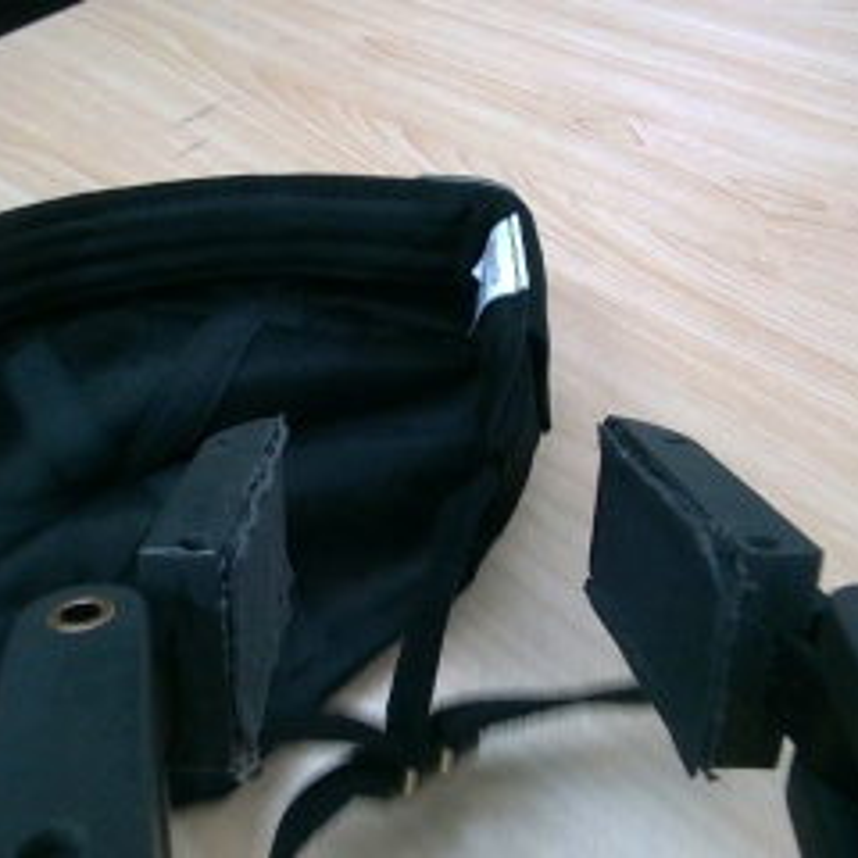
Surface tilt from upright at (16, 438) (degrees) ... 66°
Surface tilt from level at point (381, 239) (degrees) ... 64°
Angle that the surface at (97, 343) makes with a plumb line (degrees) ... 72°
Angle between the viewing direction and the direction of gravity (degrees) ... 39°
